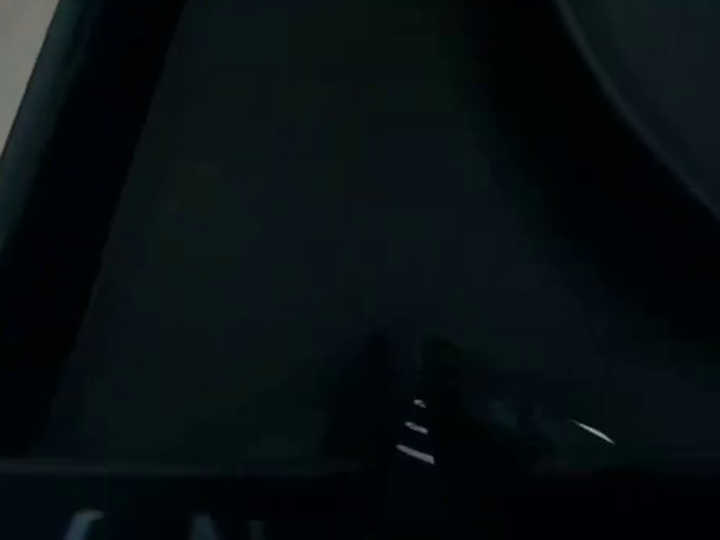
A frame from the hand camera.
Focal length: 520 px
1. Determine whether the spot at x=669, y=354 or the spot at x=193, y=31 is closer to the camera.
The spot at x=669, y=354.
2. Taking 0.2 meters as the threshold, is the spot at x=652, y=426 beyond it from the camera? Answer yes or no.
No.
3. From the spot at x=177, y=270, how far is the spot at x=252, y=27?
0.071 meters.
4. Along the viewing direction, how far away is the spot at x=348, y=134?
0.138 meters.
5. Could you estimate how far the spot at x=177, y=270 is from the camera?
0.134 meters.
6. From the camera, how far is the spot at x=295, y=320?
0.131 meters.
